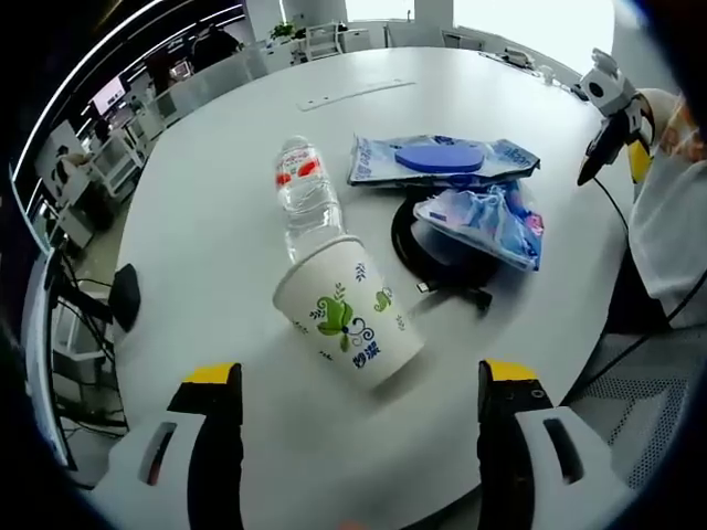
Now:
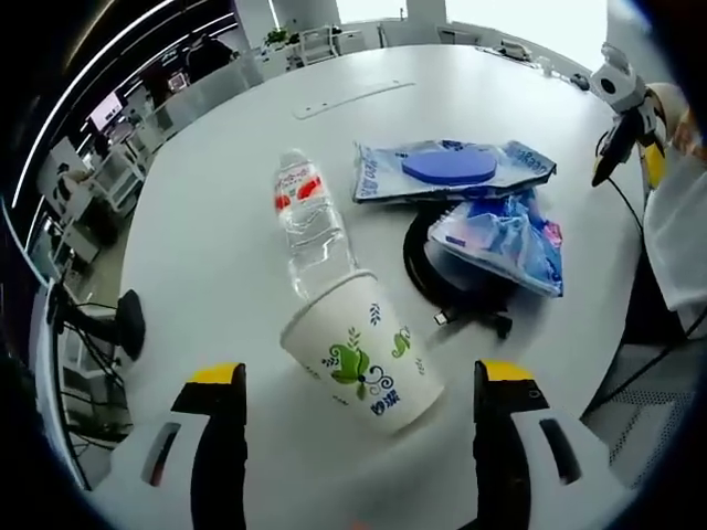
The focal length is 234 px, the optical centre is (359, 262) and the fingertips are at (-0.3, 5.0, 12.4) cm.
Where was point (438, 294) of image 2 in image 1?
[421, 268]
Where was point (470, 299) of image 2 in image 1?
[451, 273]
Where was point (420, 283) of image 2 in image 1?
[404, 256]
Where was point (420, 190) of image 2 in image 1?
[409, 176]
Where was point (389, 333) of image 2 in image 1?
[372, 290]
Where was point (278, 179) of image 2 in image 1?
[281, 160]
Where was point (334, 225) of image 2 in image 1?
[329, 199]
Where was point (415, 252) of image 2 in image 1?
[403, 230]
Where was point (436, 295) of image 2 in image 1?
[420, 268]
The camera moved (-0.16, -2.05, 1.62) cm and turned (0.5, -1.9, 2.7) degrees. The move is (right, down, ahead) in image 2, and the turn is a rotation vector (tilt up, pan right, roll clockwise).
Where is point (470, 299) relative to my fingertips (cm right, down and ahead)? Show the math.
In image 1: (451, 273)
Lens distortion: too large to triangulate
Estimated depth ≈ 15.3 cm
Right of the camera ≈ 7.9 cm
Down from the camera ≈ 2.7 cm
From the fingertips = (right, down, depth) − fingertips = (7.9, 2.7, 15.3) − (-0.3, 5.0, 12.4) = (8.2, -2.3, 2.9) cm
Between the fingers? no
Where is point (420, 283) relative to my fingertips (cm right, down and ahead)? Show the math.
In image 1: (404, 256)
Lens distortion: small
With the camera's turn undone = (404, 256) rotated by (-0.5, 1.9, -2.7) degrees = (412, 256)
Parallax in y = 256 − 283 = -27 px
Pixels from centre = 256 − 262 = -6 px
Depth = (focal length × move down − pixels from centre × move ahead) / parallax = (234 × (-2.05) − (-6) × 1.62) / (-27) = (-479.7 − (-9.72)) / (-27) = -469.98 / (-27) = 17.4 cm
Right of the camera = (x − centre x) × depth / focal length = (420 − 359) × 17.4 / 234 = 4.5 cm
Down from the camera = (y − centre y) × depth / focal length = (283 − 262) × 17.4 / 234 = 1.6 cm
From the fingertips = (right, down, depth) − fingertips = (4.5, 1.6, 17.4) − (-0.3, 5.0, 12.4) = (4.8, -3.4, 5.0) cm
Between the fingers? no
